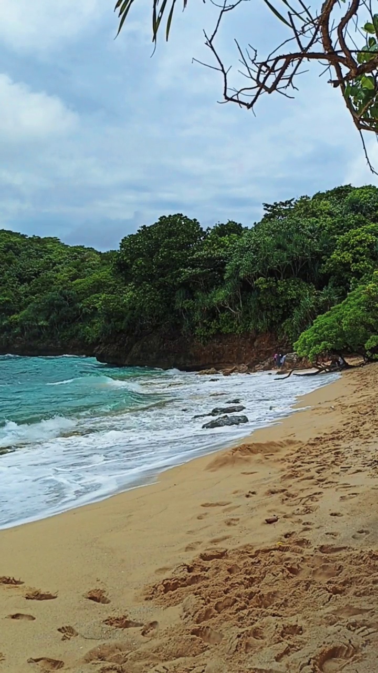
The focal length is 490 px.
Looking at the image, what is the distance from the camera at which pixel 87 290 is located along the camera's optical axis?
39750 mm

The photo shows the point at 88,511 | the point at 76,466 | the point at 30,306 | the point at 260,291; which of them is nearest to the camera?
the point at 88,511

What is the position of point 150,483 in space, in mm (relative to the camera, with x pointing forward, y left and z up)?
(5590, 436, -1688)

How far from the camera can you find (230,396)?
44.8ft

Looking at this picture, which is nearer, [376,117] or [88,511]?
[376,117]

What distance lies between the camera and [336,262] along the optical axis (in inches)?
909

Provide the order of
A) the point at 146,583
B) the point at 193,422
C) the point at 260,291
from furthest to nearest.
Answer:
the point at 260,291, the point at 193,422, the point at 146,583

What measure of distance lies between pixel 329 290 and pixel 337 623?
2178 centimetres

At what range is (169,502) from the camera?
4.70 meters

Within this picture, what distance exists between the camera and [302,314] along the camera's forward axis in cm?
2239

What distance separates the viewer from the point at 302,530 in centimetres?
342

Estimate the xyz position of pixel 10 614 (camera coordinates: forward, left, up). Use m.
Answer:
(2.73, 1.00, -1.55)

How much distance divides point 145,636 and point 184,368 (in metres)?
24.5

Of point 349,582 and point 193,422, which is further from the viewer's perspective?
point 193,422

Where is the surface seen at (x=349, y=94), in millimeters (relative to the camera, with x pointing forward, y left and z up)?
(2508, -825, 1243)

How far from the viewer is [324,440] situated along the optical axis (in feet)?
20.7

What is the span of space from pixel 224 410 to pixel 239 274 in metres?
15.1

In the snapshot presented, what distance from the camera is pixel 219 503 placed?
442 cm

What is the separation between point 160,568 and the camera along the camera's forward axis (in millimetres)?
3191

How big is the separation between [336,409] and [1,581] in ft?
22.8

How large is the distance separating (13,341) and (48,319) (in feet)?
16.4

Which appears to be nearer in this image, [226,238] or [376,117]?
[376,117]

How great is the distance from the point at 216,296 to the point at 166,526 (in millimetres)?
21797
